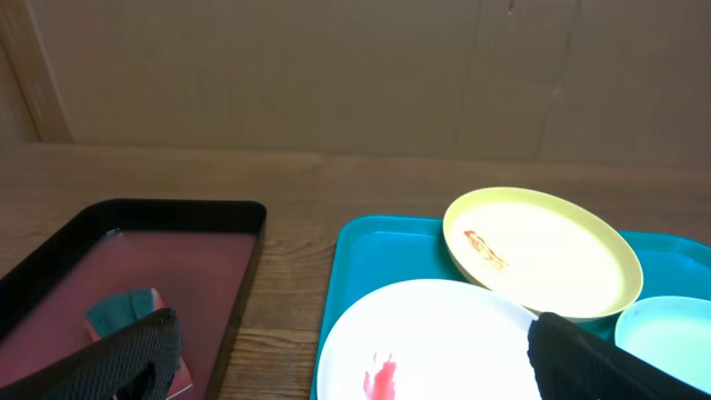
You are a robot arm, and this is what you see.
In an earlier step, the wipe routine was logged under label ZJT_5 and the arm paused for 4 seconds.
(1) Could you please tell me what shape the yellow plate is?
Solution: The yellow plate is round.
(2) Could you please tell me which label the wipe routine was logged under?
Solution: The wipe routine was logged under label ZJT_5.
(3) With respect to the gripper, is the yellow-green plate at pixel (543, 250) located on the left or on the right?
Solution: Hmm, right.
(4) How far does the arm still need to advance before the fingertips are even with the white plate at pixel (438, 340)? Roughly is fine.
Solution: The white plate at pixel (438, 340) is 0.14 meters ahead.
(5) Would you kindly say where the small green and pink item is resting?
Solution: In the black-rimmed tray
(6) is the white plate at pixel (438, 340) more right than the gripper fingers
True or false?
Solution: True
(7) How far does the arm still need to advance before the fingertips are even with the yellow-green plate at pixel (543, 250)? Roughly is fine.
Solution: About 0.25 meters, forward only.
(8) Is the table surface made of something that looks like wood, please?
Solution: Yes, the table surface looks like wood.
